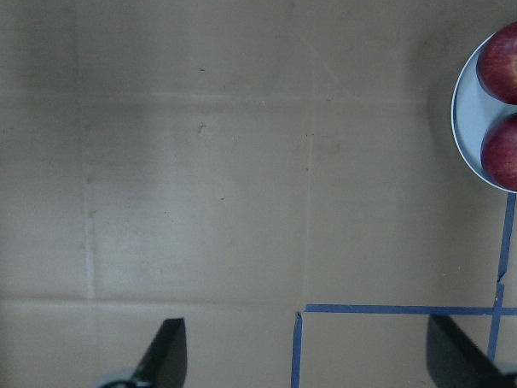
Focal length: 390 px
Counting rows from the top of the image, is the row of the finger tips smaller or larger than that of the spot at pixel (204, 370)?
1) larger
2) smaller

2)

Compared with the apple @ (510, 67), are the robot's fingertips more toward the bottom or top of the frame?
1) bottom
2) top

1)

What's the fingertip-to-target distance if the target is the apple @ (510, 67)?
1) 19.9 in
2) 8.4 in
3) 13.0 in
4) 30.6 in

3)

